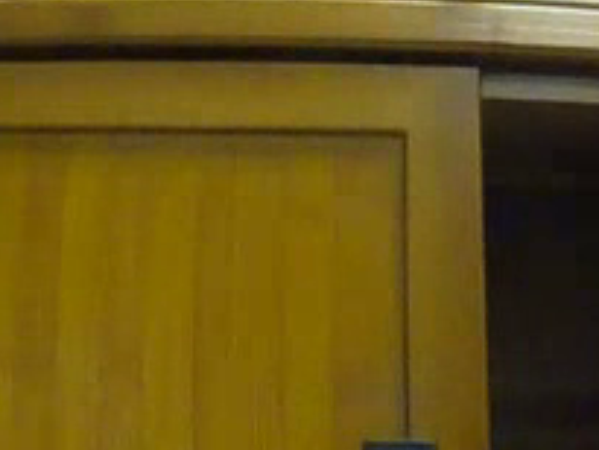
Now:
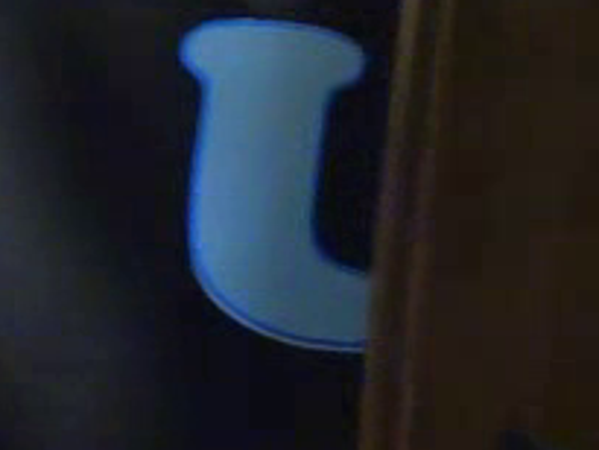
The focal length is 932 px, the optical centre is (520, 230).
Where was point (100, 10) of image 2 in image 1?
out of view
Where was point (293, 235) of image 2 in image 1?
out of view
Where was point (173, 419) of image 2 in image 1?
out of view
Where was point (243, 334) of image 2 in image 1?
out of view
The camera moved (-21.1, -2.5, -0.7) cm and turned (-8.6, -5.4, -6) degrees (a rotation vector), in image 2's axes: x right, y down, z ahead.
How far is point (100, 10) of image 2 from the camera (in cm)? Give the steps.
Same point in image 1: out of view, so can't triangulate
Depth ≈ 75.5 cm
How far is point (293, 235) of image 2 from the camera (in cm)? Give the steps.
Same point in image 1: out of view, so can't triangulate
Depth ≈ 81.2 cm
